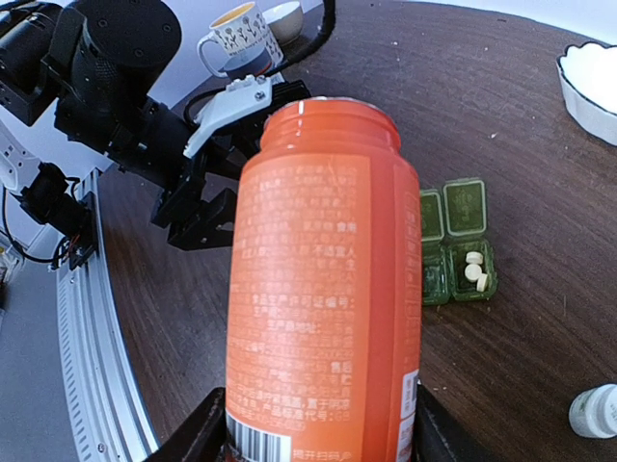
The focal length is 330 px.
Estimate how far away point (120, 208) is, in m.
0.46
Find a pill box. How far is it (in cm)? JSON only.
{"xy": [455, 217], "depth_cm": 19.9}
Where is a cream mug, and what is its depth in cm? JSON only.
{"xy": [241, 31], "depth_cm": 44.2}
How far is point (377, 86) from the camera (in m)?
0.38
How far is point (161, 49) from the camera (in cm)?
14.3
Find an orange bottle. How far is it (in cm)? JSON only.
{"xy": [326, 286], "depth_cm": 6.7}
